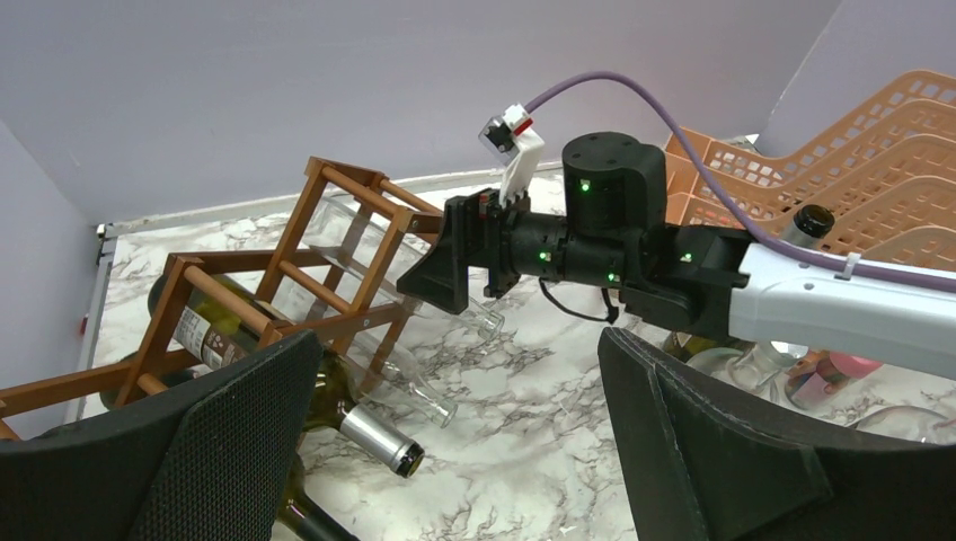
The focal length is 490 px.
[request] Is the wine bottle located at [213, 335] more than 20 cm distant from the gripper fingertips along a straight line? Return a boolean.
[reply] true
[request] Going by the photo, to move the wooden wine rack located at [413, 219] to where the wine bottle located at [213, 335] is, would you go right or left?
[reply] left
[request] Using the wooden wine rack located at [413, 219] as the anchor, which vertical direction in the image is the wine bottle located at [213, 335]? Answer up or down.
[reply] down
